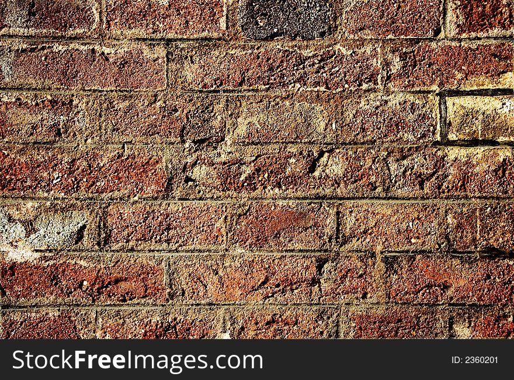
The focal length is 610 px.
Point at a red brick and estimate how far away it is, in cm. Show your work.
Pixel: (276, 68)
Endpoints: (171, 68), (379, 68)
Apparent size = 379 - 171 = 208 px
Real size ≈ 21.5 cm
Distance = focal length * real size / apparent size = 610 * 21.5 / 208 = 63.1 cm
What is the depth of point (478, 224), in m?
0.627
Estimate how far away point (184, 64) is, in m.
0.631
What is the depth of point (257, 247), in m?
0.634
